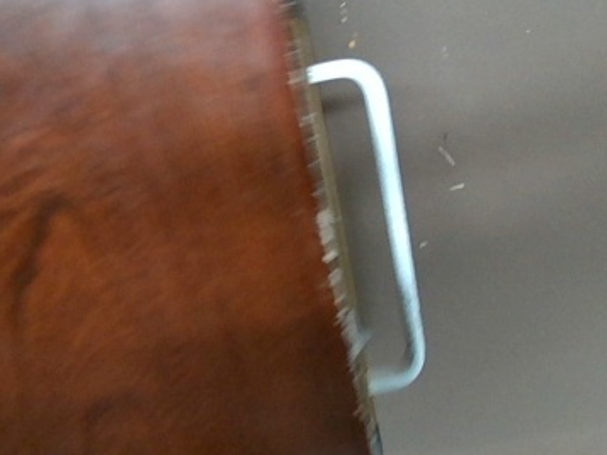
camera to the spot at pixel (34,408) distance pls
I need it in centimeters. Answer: 27.5 centimeters.
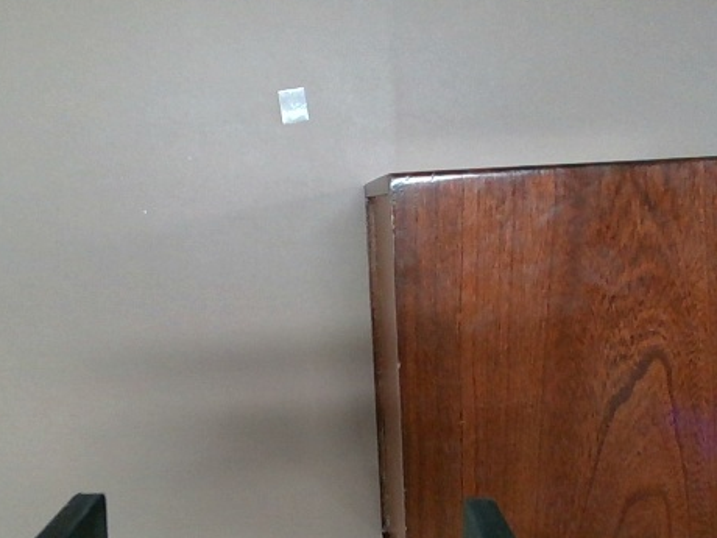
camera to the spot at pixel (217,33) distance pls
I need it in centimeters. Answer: 52.9 centimeters.
